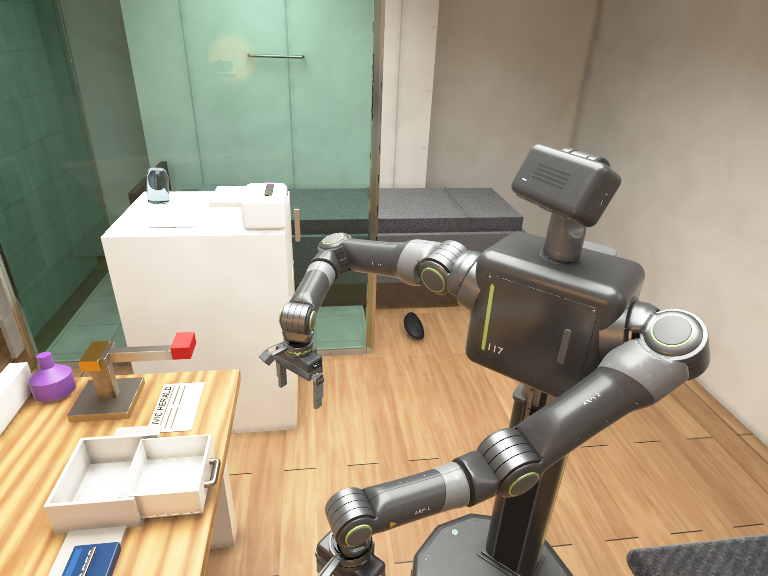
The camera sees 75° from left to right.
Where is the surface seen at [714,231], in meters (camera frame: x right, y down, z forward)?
(1.805, -0.309, 2.742)

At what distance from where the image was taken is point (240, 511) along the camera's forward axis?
203.0 centimetres

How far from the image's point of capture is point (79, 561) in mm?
1021

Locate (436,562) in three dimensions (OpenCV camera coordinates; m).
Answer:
(0.166, 0.870, 1.592)

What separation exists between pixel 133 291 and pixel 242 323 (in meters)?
0.440

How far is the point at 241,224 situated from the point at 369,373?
121.0 centimetres

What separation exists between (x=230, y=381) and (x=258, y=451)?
2.851 ft

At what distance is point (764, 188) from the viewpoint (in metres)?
2.431

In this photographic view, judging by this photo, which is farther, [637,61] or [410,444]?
[637,61]

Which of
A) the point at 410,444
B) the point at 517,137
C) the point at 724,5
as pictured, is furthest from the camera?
the point at 517,137

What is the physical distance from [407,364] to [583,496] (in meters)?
1.159

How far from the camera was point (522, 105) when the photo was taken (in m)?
3.998

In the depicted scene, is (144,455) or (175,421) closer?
(144,455)

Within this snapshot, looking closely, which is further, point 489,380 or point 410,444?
point 489,380

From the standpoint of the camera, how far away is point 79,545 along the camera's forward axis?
3.452 ft

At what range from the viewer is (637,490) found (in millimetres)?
2195

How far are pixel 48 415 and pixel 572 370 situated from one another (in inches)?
55.28

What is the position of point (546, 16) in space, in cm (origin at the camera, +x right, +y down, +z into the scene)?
(120.3, -201.0, 371.7)

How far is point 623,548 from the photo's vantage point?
1.945 metres

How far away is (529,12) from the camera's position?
12.101 ft

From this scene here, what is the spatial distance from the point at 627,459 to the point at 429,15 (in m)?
2.920

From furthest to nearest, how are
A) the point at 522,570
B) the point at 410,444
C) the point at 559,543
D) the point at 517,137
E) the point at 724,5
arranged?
the point at 517,137 → the point at 724,5 → the point at 410,444 → the point at 559,543 → the point at 522,570

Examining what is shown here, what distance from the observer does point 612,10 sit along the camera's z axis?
3.594 m
